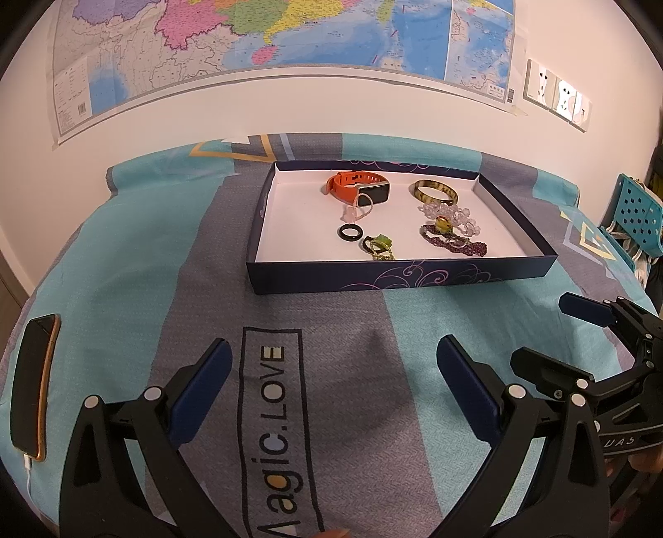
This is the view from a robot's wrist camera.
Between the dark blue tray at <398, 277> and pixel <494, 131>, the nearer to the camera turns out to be the dark blue tray at <398, 277>.
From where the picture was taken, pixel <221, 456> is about 99 mm away.
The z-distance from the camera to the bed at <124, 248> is 212 mm.
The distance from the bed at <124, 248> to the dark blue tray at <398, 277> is 282 mm.
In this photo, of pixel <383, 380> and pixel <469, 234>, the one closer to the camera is pixel <383, 380>.
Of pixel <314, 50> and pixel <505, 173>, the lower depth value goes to pixel <314, 50>.
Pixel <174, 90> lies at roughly 271 mm from the camera.
